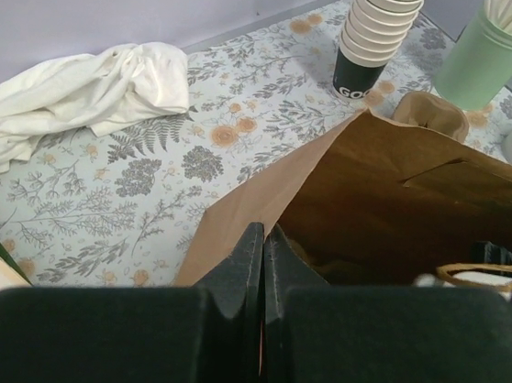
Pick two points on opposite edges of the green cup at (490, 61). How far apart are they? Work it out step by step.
Real span ~ 10.2 cm
Edge pixels: (459, 36), (510, 77)
Apparent span = sqrt((510 - 459)**2 + (77 - 36)**2) = 65 px
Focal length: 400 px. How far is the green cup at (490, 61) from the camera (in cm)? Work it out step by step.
Distance = focal length * real span / apparent span = 400 * 10.2 / 65 = 62.8 cm
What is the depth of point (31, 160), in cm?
55.1
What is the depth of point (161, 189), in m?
0.550
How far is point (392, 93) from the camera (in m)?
0.685
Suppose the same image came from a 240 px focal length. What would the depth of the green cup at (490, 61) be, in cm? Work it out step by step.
Distance = focal length * real span / apparent span = 240 * 10.2 / 65 = 37.7 cm
